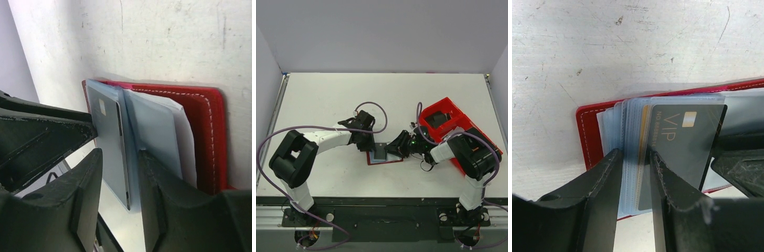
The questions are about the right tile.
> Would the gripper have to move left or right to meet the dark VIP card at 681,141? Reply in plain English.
To center on the dark VIP card at 681,141, the arm must translate right.
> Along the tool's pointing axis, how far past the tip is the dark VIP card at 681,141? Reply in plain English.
Projected onto the approach axis, the distance from the fingertips to the dark VIP card at 681,141 comes to 0.5 inches.
